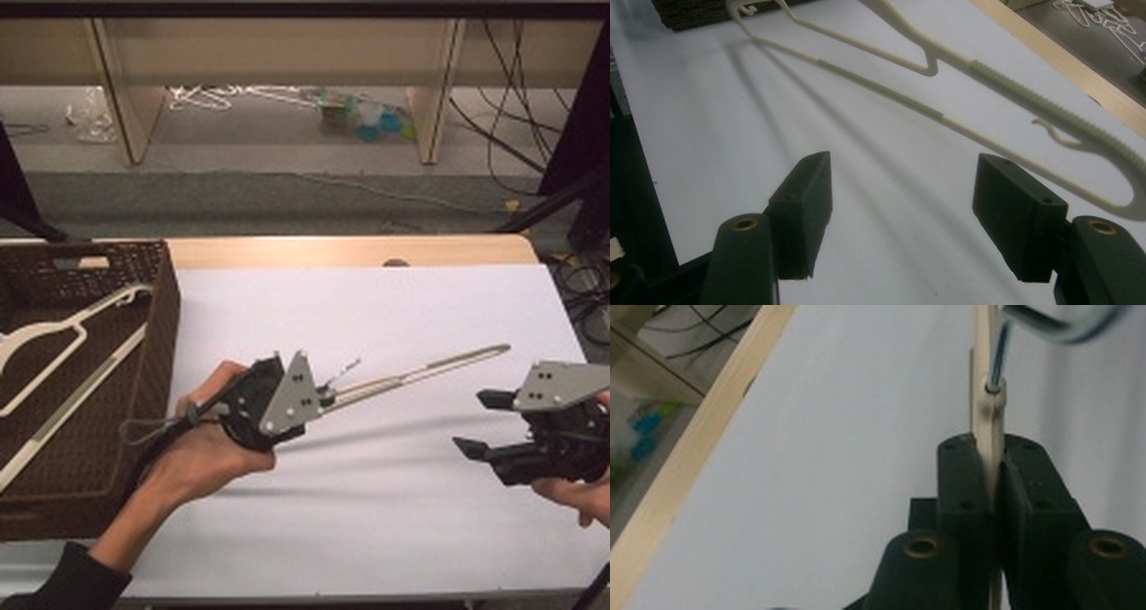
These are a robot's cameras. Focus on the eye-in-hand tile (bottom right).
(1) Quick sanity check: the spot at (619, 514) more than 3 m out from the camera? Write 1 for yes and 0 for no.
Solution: 0
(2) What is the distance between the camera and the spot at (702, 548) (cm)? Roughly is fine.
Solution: Maybe 39 cm.
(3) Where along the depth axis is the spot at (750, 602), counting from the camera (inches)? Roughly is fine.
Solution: 13 in, roughly.
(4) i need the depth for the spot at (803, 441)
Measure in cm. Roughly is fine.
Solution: It's 39 cm away.
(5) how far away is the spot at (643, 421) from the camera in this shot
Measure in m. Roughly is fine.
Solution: About 1.89 m.
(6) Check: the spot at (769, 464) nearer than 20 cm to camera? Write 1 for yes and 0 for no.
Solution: 0
